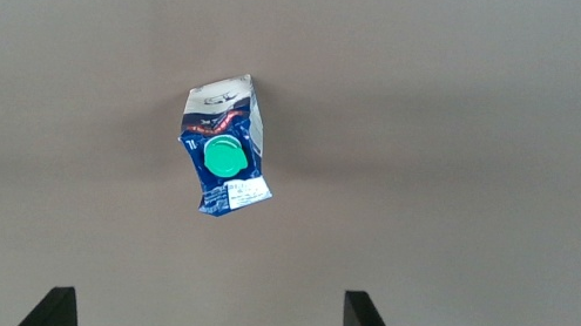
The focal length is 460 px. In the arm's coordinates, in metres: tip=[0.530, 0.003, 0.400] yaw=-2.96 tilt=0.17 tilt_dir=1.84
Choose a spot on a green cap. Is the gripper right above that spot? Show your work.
Green cap: at (224, 158)
Going straight down, the gripper lands at: (224, 135)
Offset right in the image ≈ 0.000 m
Offset up in the image ≈ -0.016 m
Image right, in the arm's axes = (cos(yaw), sin(yaw)) = (cos(-2.96), sin(-2.96)) = (-0.984, -0.181)
Image up, in the arm's axes = (-sin(yaw), cos(yaw)) = (0.181, -0.984)
Move = offset right × image right + offset up × image up = 0.000 × (-0.984, -0.181) + (-0.016) × (0.181, -0.984) = (-0.003, 0.016) m
Target = tip + move = (0.530, 0.003) + (-0.003, 0.016) = (0.527, 0.019) m
Length of the move = √((-0.003)² + 0.016²) = 0.016 m
Lined up (within 0.02 m)? 0.016 < 0.02, so yes
